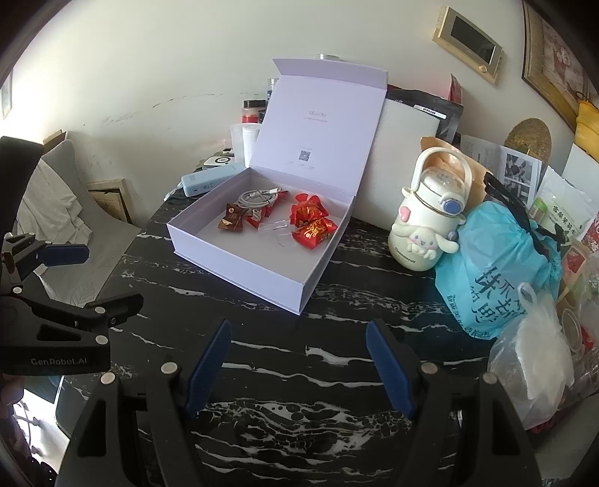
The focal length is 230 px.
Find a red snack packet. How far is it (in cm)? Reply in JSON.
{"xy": [321, 229], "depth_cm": 35.8}
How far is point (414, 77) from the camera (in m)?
0.41
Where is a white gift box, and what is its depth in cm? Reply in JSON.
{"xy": [317, 132], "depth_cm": 38.1}
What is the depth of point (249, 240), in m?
0.37
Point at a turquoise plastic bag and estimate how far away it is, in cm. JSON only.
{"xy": [477, 280], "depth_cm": 22.1}
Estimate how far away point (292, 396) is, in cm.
21.2
